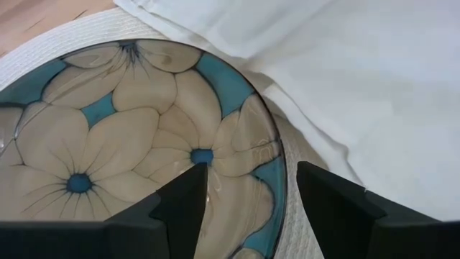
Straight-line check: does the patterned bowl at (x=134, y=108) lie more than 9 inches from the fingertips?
no
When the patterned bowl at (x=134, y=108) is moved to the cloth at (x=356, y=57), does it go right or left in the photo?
right
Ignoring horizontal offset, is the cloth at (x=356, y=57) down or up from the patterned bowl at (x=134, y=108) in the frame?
up
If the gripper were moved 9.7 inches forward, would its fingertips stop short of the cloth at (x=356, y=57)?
no
